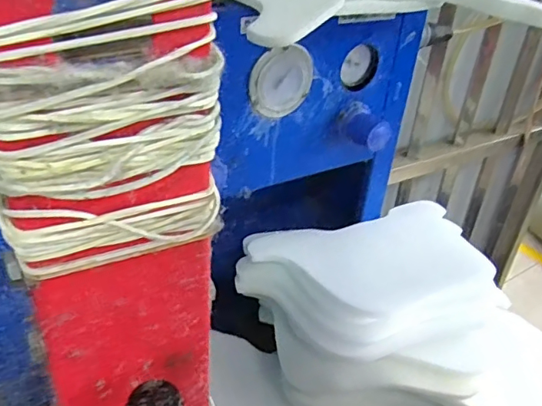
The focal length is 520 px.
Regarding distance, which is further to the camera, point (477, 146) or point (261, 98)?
point (477, 146)

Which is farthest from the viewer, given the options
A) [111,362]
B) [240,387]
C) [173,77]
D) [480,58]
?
[480,58]

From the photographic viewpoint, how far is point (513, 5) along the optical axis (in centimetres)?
37.8

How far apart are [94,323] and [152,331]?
24 mm

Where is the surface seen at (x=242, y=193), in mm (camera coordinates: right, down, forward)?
(-24, -8, 428)

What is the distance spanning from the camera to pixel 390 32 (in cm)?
44.2

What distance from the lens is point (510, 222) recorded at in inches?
40.95

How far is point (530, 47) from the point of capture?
0.787 m

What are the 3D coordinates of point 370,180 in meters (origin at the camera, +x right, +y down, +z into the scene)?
(0.100, -0.022, 0.523)

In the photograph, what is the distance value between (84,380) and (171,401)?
0.031 metres

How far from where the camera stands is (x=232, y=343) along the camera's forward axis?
552 millimetres

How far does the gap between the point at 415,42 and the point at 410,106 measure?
0.298m

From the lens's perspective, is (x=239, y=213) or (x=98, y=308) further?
(x=239, y=213)

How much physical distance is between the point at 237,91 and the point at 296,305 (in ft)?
0.654

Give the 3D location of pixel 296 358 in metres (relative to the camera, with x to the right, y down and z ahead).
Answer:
(0.023, 0.140, 0.467)

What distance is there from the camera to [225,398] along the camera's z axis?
527 millimetres

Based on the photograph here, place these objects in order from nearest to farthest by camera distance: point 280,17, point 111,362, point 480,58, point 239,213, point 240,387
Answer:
point 111,362, point 280,17, point 240,387, point 239,213, point 480,58

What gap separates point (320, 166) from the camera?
18.37 inches

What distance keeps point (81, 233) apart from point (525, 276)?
185.1 centimetres

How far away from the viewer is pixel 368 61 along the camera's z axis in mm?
451

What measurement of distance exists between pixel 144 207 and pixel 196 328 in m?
0.062

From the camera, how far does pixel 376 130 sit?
1.445 feet

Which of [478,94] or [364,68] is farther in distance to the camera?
[478,94]
